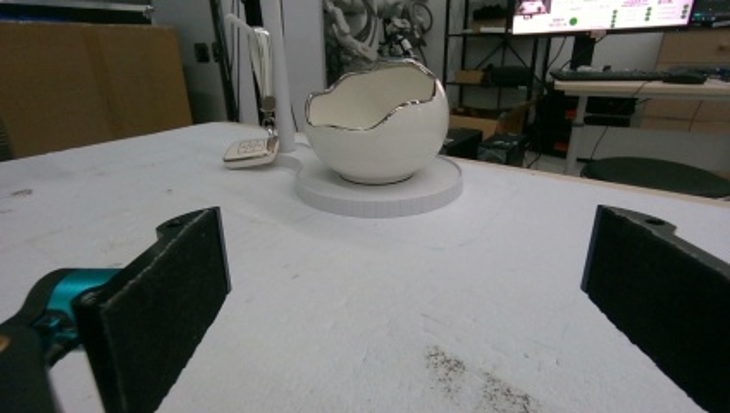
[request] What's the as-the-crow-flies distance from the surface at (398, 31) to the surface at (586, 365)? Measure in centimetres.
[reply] I'd say 326.0 cm.
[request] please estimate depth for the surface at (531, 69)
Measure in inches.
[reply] It's roughly 107.4 in from the lens.
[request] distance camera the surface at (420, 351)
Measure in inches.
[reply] Looks like 6.9 in.
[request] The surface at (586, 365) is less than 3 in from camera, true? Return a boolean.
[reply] False
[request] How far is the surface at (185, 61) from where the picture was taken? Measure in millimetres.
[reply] It's about 2296 mm away.
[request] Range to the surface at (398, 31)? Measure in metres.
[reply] It's about 3.055 m away.
